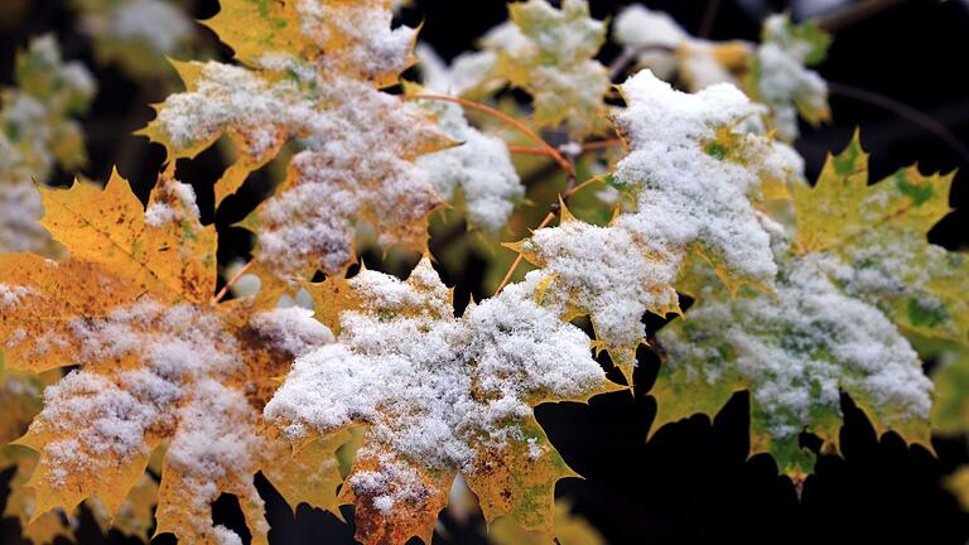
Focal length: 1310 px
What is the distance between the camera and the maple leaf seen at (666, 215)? I'd estimate 409 millimeters.
